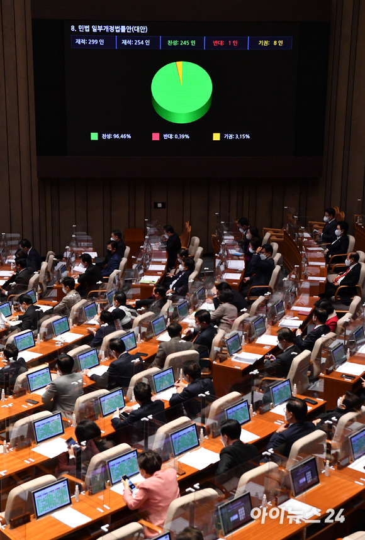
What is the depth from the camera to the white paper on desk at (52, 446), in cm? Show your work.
Edges: (34, 451), (65, 439)
Actual size parallel to the image plane: about 27.7 cm
Apparent size = sqrt((65 - 34)^2 + (451 - 439)^2) = 33 px
Focal length: about 680 px
Depth = focal length * actual size / apparent size = 680 * 27.7 / 33 = 570.8 cm
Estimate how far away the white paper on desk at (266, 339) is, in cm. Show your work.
Edges: (256, 339), (277, 342)
Actual size parallel to the image plane: about 25.1 cm
Apparent size = sqrt((277 - 256)^2 + (342 - 339)^2) = 21 px
Depth = focal length * actual size / apparent size = 680 * 25.1 / 21 = 812.8 cm
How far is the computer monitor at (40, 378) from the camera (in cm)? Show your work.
Edges: (28, 383), (51, 375)
Actual size parallel to the image plane: about 24.6 cm
Apparent size = sqrt((51 - 28)^2 + (383 - 375)^2) = 24 px
Depth = focal length * actual size / apparent size = 680 * 24.6 / 24 = 697.0 cm
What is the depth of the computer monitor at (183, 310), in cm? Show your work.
Edges: (186, 300), (180, 320)
Actual size parallel to the image plane: about 27.5 cm
Apparent size = sqrt((186 - 180)^2 + (320 - 300)^2) = 21 px
Depth = focal length * actual size / apparent size = 680 * 27.5 / 21 = 890.5 cm
